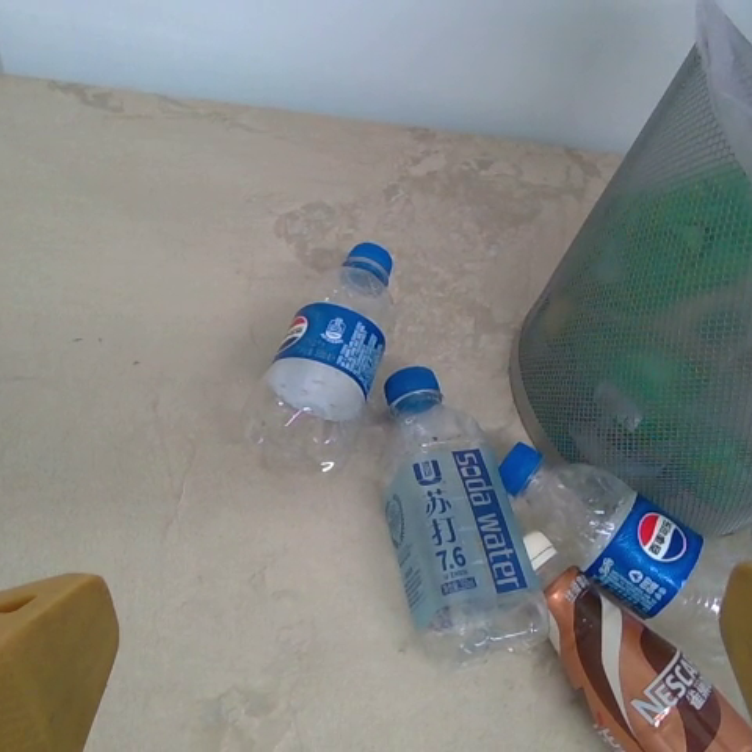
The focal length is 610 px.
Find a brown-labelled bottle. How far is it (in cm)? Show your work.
Position in the image: (652, 704)
Edge pixels: (586, 698), (654, 633)
Span in the image = √((654 - 586)² + (698 - 633)²) = 94 px
True span ≈ 4.6 cm
Depth = focal length × true span / span in the image = 610 × 4.6 / 94 = 29.9 cm
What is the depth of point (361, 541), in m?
0.334
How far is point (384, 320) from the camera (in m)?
0.364
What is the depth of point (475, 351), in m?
0.438
